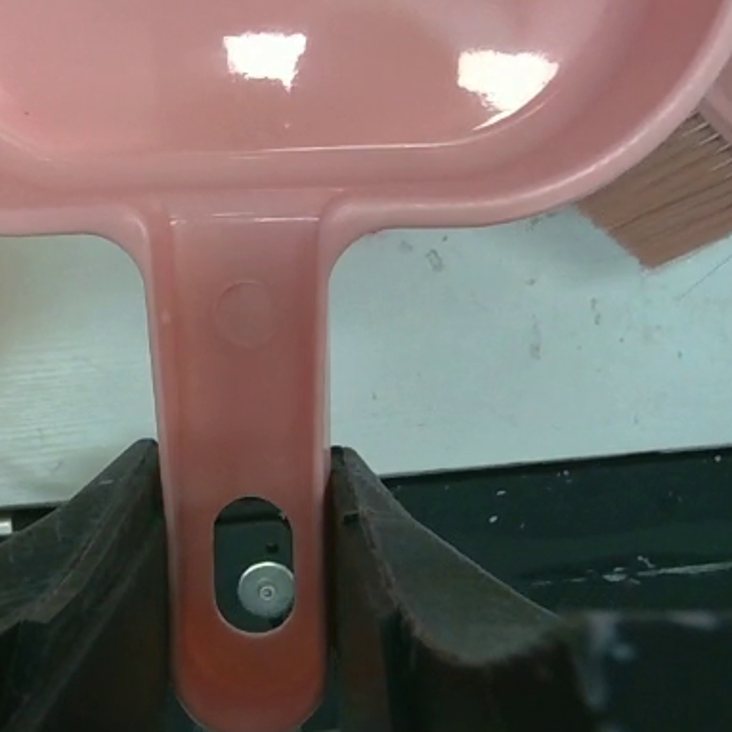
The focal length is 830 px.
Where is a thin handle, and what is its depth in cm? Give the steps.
Pixel: (234, 270)
Edge pixels: (166, 476), (326, 477)
Span in the image = √((326 − 166)² + (477 − 476)²) = 160 px
Physical span ≈ 2.4 cm
Depth = focal length × physical span / span in the image = 830 × 2.4 / 160 = 12.4 cm
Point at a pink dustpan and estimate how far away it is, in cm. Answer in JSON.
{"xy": [218, 79], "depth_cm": 13.8}
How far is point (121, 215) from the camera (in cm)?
11.5
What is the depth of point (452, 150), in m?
0.14
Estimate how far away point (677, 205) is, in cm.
31.2
